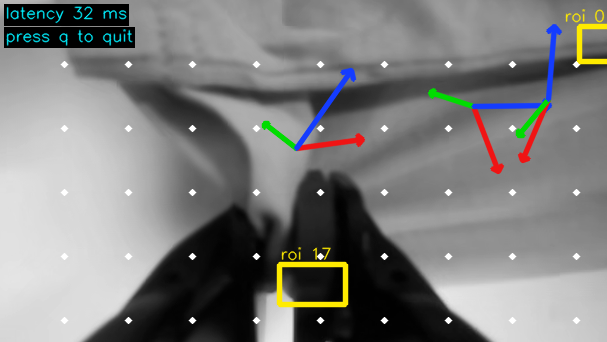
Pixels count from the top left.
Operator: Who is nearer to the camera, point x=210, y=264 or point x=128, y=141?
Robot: point x=210, y=264
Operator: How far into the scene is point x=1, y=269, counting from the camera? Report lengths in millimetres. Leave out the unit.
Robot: 109
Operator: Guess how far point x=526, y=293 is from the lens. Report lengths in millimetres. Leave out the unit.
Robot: 130
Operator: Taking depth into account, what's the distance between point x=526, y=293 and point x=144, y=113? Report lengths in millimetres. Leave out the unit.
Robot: 112
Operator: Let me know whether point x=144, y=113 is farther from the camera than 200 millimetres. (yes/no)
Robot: no
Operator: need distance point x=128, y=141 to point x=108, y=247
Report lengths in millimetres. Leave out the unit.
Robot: 26
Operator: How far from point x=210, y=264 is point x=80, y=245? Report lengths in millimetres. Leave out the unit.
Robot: 44
